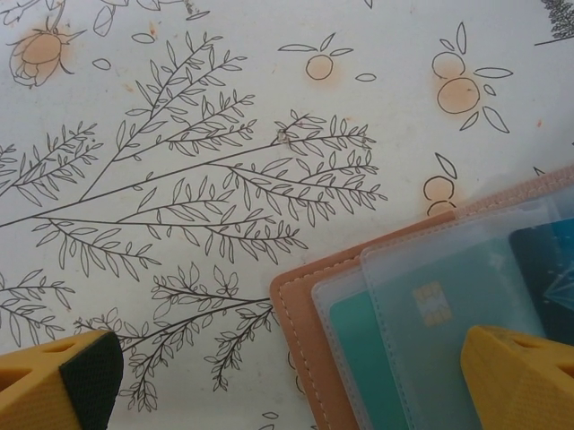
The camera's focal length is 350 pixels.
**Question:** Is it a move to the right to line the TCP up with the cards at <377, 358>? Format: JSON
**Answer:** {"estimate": true}

